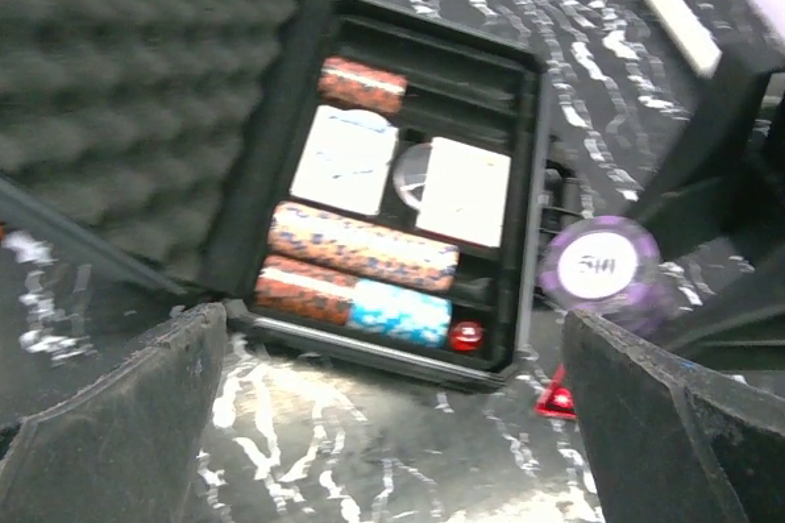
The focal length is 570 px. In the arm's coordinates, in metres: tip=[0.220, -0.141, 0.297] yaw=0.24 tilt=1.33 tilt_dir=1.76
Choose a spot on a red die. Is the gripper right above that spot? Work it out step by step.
Red die: pixel (464, 336)
Spot straight below the gripper: (307, 445)
Gap right in the image ≈ 0.110 m
Gap up in the image ≈ 0.079 m
Image right, in the arm's axes = (cos(yaw), sin(yaw)) = (cos(0.24), sin(0.24)) = (0.971, 0.238)
Image up, in the arm's axes = (-sin(yaw), cos(yaw)) = (-0.238, 0.971)
Move = gap right · image right + gap up · image up = 0.110 · (0.971, 0.238) + 0.079 · (-0.238, 0.971) = (0.088, 0.103) m
Target = tip + move = (0.220, -0.141) + (0.088, 0.103) = (0.308, -0.038) m
Distance to move = √(0.088² + 0.103²) = 0.135 m
Lined up (within 0.02 m)? 0.135 ≥ 0.02, so no
